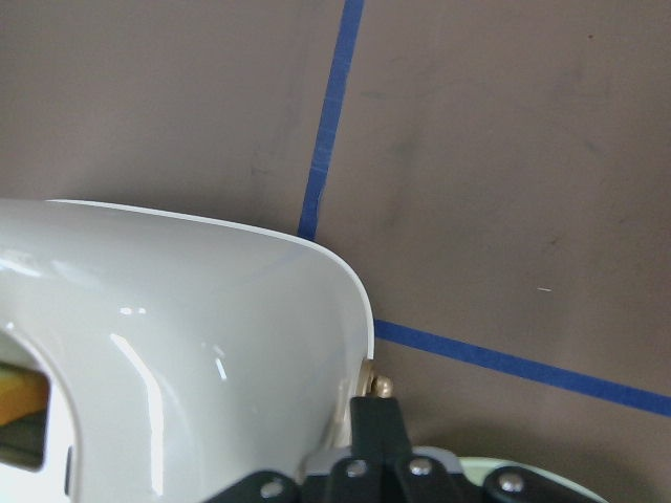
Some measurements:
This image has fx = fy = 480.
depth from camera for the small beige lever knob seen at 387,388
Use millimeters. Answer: ~258 millimeters
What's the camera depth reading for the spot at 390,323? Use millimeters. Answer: ~264 millimeters
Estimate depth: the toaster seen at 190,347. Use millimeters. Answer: ~129 millimeters
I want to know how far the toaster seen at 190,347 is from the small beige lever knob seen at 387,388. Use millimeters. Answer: ~152 millimeters
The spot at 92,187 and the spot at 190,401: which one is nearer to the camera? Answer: The spot at 190,401
